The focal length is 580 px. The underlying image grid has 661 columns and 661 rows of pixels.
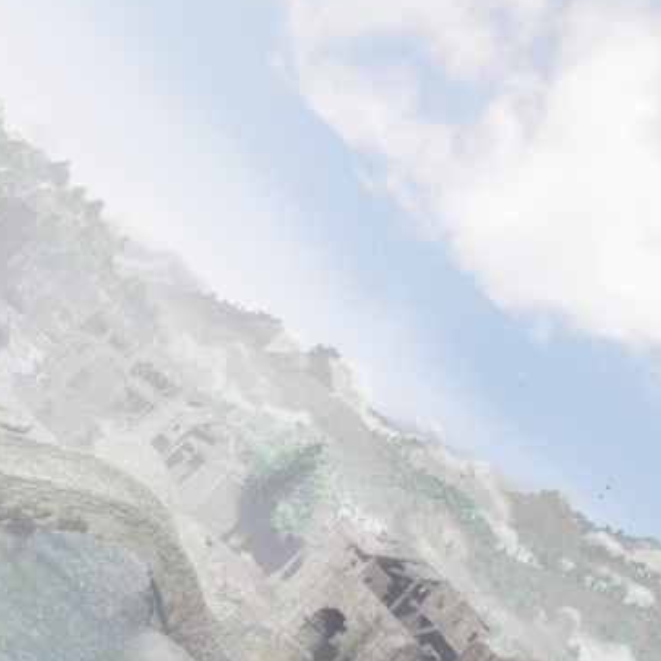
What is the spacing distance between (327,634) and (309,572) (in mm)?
11542

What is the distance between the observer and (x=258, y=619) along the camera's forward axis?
122 ft

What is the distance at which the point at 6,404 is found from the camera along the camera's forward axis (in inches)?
1759

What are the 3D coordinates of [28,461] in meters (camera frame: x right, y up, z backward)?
(-12.63, -5.55, -24.07)

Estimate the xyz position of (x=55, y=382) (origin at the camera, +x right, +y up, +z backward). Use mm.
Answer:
(-35175, -6978, -74218)

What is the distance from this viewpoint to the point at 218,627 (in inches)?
1229

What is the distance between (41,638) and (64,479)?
6.05 metres

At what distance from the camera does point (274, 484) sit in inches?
2043

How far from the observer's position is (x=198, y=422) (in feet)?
230

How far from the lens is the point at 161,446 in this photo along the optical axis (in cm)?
7614

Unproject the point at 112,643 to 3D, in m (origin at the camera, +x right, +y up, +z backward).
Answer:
(-9.28, -13.39, -24.10)

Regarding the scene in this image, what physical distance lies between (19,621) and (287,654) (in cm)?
1888

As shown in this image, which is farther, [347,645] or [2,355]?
[2,355]

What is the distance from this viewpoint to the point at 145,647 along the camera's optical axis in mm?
24449

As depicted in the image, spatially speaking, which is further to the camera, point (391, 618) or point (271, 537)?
point (271, 537)

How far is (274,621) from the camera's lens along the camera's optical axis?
3513 centimetres

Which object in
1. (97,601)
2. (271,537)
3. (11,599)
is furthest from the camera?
(271,537)

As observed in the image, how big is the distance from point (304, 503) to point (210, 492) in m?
10.6

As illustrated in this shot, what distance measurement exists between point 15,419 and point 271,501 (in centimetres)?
2670

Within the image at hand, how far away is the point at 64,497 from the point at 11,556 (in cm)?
313

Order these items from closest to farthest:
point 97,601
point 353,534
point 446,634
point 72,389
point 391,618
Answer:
point 97,601 → point 391,618 → point 446,634 → point 353,534 → point 72,389

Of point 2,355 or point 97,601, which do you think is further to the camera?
point 2,355

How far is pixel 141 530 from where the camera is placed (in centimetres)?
2399
